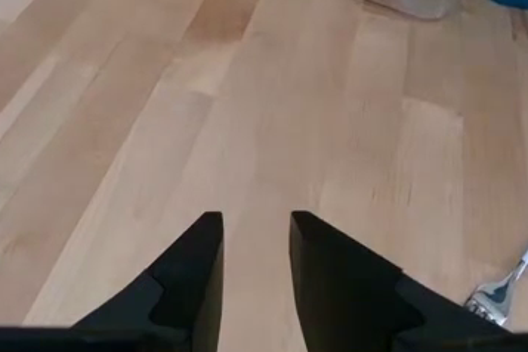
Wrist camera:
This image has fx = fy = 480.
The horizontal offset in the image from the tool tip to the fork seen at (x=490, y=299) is 0.155 meters to the right.
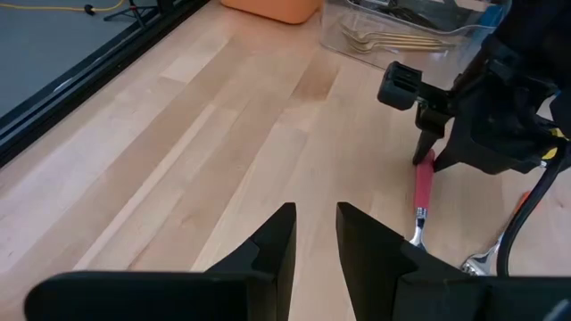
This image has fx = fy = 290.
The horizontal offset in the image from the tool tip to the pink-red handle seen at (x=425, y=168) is 0.145 meters to the right.
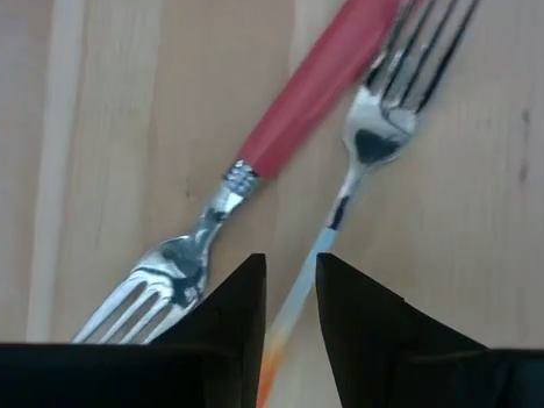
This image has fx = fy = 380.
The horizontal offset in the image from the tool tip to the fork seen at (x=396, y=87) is 0.035 meters to the right.
